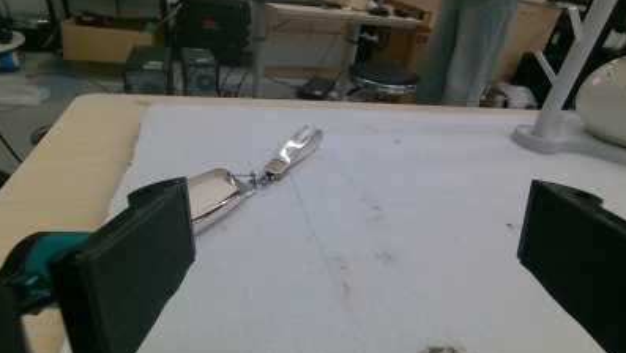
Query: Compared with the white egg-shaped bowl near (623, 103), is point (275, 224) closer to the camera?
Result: yes
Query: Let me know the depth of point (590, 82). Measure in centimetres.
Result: I'd estimate 45.2 centimetres.
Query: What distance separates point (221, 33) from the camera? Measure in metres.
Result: 2.426 metres or so.
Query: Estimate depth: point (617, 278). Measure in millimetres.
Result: I'd estimate 61 millimetres.
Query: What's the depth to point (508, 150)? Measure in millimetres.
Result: It's about 422 millimetres away.
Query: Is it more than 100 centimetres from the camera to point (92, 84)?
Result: yes
